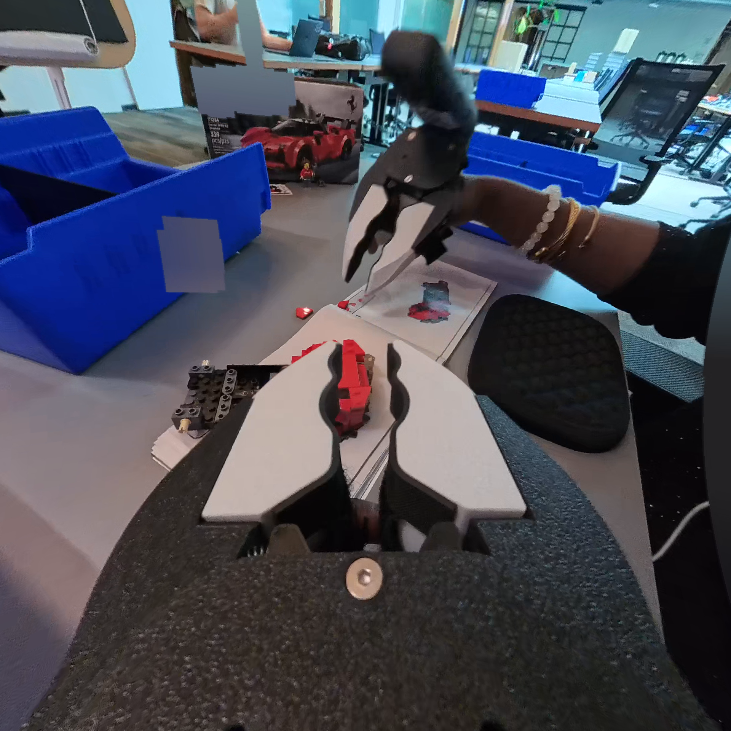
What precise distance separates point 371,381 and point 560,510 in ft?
0.633

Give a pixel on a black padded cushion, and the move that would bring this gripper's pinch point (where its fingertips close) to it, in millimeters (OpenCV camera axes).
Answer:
(549,372), offset (156, 15, 114)

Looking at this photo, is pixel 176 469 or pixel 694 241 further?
pixel 694 241

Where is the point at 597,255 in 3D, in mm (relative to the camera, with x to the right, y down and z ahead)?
(248, -118, 329)

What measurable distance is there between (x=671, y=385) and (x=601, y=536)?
423 millimetres

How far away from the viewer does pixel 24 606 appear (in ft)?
0.455

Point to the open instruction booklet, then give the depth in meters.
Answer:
[356, 328], 0.294 meters

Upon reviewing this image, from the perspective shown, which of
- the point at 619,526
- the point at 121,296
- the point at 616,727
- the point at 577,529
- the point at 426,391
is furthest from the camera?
the point at 121,296

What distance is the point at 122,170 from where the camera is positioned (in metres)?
0.392

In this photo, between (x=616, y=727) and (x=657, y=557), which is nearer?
(x=616, y=727)

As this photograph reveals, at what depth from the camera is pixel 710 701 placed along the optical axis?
139 millimetres

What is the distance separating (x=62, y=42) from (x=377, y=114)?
4.223 m

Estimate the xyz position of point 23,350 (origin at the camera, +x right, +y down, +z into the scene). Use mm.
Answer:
(-245, -11, 220)

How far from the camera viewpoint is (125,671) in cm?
4.1

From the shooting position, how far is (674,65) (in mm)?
1695

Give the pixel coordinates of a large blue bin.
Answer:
(118, 237)

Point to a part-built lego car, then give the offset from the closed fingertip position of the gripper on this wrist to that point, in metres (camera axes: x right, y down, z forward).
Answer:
[354, 383], offset (-0.007, 0.021, 0.064)

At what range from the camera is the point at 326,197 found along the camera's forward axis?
1.791 ft

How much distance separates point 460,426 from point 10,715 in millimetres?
202

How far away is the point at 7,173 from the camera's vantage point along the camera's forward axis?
282mm

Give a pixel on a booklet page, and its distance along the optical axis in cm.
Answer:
[455,300], 35.2 cm

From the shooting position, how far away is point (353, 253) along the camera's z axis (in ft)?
0.952
